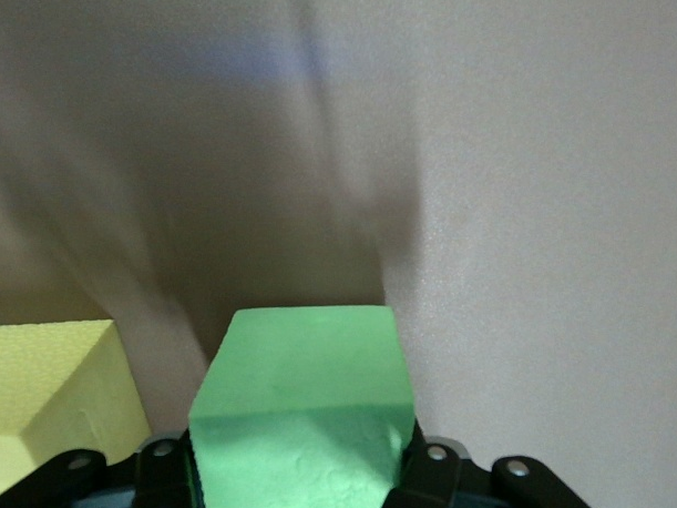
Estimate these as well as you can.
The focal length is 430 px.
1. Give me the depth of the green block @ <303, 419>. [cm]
10.9
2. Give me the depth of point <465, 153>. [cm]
14.6
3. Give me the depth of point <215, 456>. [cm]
10.9
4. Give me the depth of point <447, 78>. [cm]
13.7
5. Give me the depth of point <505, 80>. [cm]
13.7
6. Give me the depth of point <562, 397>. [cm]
19.0
